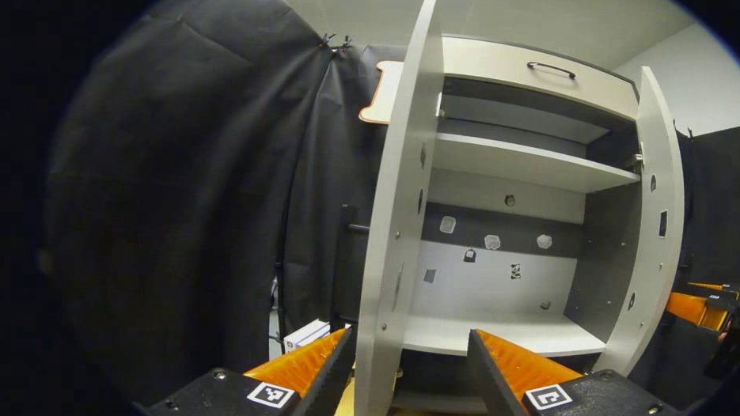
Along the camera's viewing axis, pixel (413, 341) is 410 mm out.
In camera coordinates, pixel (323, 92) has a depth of 866 mm.
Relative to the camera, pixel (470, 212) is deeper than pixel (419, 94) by 451 mm.
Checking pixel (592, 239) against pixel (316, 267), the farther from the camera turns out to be pixel (316, 267).
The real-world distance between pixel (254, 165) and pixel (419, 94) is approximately 604 mm.
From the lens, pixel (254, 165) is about 677 mm away.
